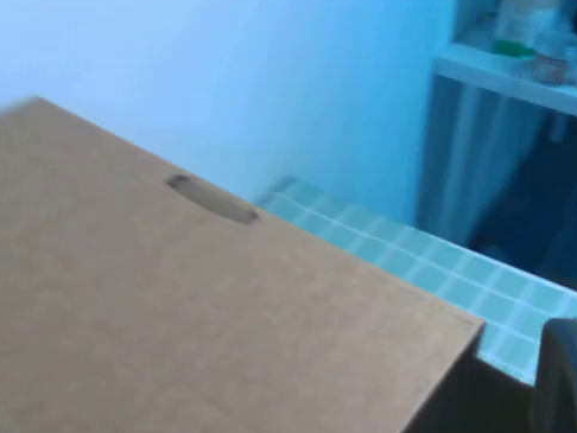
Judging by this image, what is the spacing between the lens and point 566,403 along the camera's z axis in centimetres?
9.6

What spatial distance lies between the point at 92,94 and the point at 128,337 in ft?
0.89

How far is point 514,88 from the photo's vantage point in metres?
1.08

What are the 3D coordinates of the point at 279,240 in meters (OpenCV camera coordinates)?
(-0.006, 0.015, 0.452)

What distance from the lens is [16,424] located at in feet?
1.13

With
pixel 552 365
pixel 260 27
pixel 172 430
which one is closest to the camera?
pixel 552 365

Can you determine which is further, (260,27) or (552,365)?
(260,27)

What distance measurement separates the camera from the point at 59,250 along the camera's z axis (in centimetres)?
43.7

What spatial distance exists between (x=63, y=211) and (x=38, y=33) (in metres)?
0.15

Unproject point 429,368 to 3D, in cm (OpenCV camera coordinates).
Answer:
(7.4, 8.1, 37.8)

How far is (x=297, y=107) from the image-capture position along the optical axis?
2.830 ft

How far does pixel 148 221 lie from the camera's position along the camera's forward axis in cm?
46.1

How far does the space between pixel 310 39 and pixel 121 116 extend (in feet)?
0.94

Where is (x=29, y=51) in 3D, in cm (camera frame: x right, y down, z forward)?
(-18.6, -11.9, 52.9)

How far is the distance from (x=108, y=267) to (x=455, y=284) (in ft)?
1.46

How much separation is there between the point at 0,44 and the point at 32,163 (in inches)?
3.39

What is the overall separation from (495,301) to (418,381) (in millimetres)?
406

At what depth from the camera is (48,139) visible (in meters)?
0.52

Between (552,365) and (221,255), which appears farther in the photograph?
(221,255)

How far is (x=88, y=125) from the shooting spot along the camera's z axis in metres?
0.54

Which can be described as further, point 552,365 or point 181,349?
point 181,349

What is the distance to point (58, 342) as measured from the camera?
38.4 centimetres

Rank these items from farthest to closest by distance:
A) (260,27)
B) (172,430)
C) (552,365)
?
(260,27) > (172,430) > (552,365)
